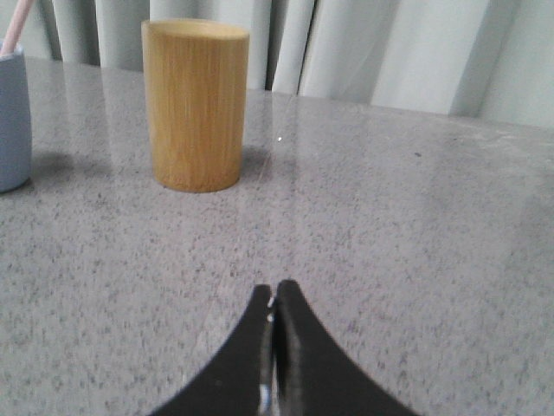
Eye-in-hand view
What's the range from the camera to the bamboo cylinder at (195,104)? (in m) 0.322 meters
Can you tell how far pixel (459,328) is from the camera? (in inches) 9.9 inches
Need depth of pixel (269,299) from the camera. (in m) 0.101 meters
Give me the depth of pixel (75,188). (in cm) 34.7 centimeters
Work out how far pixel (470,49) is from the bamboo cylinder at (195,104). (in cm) 45.2 centimeters
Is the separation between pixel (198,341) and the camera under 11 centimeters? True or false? False
